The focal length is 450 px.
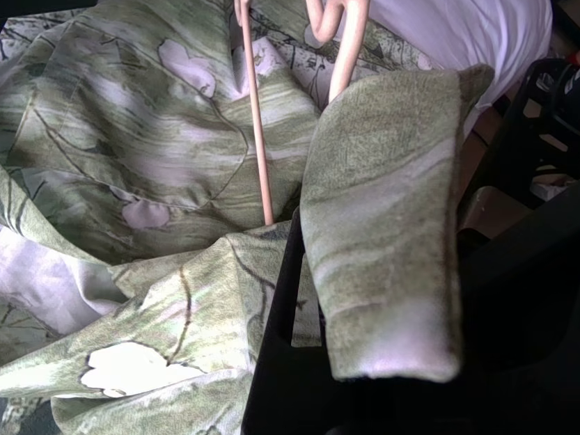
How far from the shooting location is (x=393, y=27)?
0.411 meters

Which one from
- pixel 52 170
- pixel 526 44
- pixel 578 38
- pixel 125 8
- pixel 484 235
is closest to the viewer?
pixel 52 170

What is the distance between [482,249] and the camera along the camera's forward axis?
0.289 m

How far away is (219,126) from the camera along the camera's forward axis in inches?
11.16

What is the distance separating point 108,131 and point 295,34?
0.181 meters

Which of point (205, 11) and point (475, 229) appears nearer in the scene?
point (205, 11)

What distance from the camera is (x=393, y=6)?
1.370ft

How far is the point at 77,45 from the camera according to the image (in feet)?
0.860

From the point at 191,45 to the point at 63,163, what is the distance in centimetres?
12.0

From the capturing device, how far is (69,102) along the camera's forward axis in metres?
0.240

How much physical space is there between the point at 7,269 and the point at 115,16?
0.163 metres

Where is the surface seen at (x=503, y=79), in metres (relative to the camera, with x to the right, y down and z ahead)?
(0.253, -0.164, 0.535)

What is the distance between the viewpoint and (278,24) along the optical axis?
1.158ft

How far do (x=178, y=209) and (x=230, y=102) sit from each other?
9.4cm

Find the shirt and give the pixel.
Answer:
[382, 267]

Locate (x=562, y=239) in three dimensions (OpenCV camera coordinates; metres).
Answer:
(0.123, 0.010, 0.201)

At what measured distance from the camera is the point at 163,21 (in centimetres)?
29.1

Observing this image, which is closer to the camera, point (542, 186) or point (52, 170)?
point (52, 170)
